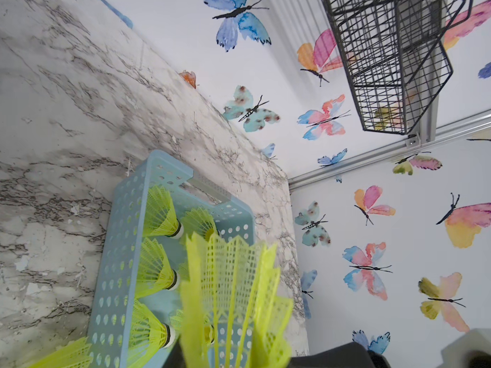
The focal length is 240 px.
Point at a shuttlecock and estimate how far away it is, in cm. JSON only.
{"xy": [161, 222], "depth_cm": 28.5}
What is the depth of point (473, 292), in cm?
54.5
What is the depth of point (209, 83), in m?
0.490
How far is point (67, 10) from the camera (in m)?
0.306
